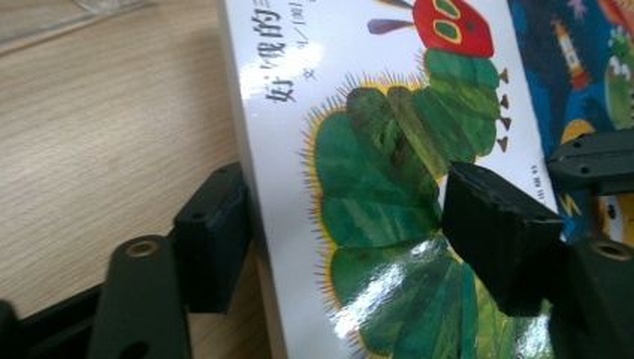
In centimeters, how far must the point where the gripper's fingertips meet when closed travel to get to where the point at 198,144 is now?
5.5

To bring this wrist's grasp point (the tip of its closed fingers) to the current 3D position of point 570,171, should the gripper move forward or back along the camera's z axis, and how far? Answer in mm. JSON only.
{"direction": "forward", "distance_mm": 22}

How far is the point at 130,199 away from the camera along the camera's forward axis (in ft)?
0.35

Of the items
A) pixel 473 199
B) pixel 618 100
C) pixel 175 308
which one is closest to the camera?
pixel 175 308

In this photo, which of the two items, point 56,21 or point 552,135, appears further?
point 552,135

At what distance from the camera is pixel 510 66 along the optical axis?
0.15 metres

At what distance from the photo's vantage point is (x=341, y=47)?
9.4cm

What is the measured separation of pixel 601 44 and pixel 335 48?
0.21 metres

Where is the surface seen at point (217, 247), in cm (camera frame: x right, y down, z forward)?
(-2.1, 1.4, 6.7)

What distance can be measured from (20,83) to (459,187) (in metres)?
0.13

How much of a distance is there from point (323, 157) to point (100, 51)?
0.09 metres

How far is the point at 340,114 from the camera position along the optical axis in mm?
90

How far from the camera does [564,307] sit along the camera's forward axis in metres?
0.06

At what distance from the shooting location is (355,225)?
0.09 meters

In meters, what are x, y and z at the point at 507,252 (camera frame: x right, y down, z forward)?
(0.041, 0.015, 0.069)

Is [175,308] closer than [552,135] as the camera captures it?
Yes

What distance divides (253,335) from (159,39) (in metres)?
0.11

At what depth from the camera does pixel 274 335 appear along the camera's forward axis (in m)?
0.08

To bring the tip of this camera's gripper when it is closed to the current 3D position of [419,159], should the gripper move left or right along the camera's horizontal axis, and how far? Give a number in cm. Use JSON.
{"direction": "right", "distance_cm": 2.2}

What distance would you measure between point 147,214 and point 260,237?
0.05 m

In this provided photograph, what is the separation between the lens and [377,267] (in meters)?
0.09

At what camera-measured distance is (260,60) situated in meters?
0.08

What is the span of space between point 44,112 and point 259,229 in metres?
0.08

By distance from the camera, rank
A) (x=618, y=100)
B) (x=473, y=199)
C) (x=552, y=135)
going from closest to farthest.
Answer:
(x=473, y=199) < (x=552, y=135) < (x=618, y=100)

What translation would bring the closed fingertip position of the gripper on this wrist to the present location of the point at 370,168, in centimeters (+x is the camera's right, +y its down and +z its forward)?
(0.5, -0.5, -2.0)

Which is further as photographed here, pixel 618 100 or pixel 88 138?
pixel 618 100

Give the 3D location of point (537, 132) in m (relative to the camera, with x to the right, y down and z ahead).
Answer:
(0.106, -0.023, 0.154)
